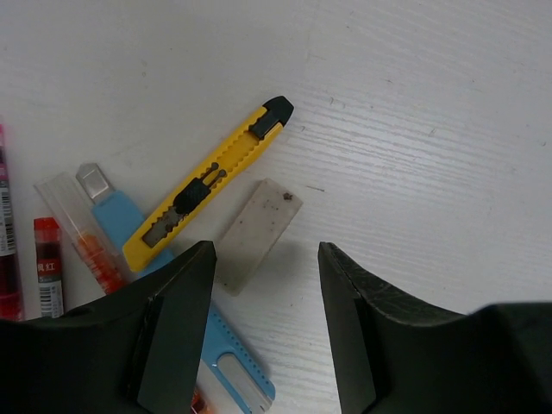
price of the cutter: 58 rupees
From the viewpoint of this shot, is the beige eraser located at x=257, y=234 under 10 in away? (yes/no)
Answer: Yes.
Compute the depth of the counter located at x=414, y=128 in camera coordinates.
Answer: Depth: 6.8 in.
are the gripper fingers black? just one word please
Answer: yes
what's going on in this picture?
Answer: a black two-fingered gripper is over a pale surface with a yellow cutter, a beige block, a long blue tool and some red pen-like items on it.
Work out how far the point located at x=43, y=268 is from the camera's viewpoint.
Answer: The point located at x=43, y=268 sits about 5.9 in away.
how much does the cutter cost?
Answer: 58 rupees
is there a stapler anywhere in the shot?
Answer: no, no stapler here
